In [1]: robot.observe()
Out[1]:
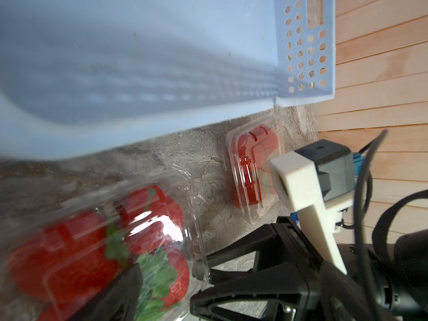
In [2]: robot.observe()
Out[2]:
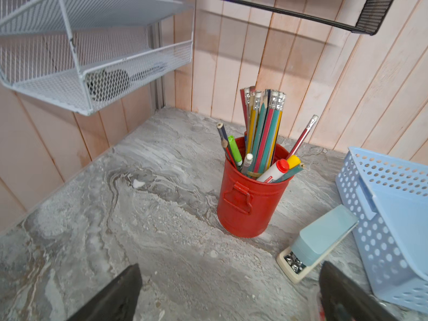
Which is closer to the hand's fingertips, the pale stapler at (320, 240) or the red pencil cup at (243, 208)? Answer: The red pencil cup.
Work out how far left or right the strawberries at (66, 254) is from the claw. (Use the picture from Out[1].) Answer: Left 7.5 cm.
